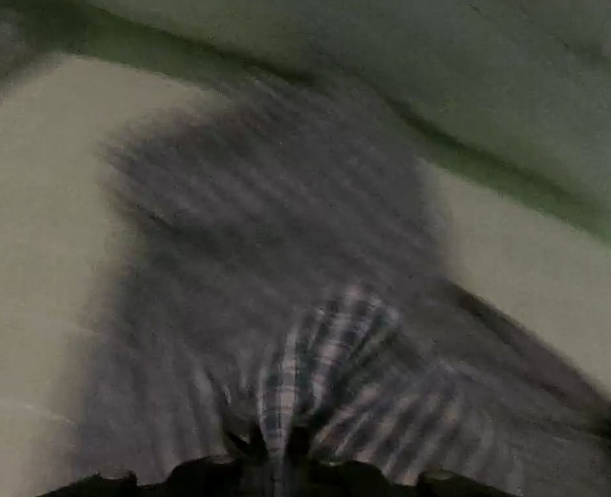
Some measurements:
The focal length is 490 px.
**Quick one: depth of the spot @ (276, 251)?**
27.6 centimetres

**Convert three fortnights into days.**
Three fortnights is 42 days.

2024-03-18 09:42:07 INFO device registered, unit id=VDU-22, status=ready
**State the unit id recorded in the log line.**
VDU-22

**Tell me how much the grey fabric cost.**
I can't tell what the fabric cost from a photo.

**What is the direct line distance between the point at (219, 6) and the point at (337, 100)?**
11.3 centimetres

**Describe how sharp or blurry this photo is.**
The photo is quite dim and heavily blurred, apparently by motion.

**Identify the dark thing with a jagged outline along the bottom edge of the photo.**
Probably the camera's own gripper

